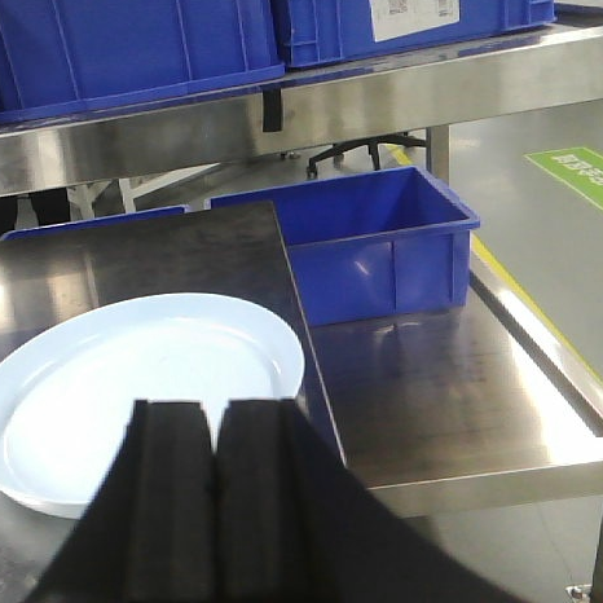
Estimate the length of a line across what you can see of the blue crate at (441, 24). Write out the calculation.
Real size ≈ 30.3 cm
Edge pixels: (274, 24), (542, 24)
Apparent size = 542 − 274 = 268 px
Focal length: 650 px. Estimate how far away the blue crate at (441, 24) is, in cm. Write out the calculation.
Distance = focal length × real size ÷ apparent size = 650 × 30.3 ÷ 268 = 73.5 cm
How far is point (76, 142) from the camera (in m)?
0.607
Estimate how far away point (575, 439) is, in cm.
83.5
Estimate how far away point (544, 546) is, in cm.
112.9
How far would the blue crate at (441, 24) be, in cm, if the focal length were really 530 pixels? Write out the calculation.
Distance = focal length × real size ÷ apparent size = 530 × 30.3 ÷ 268 = 59.9 cm
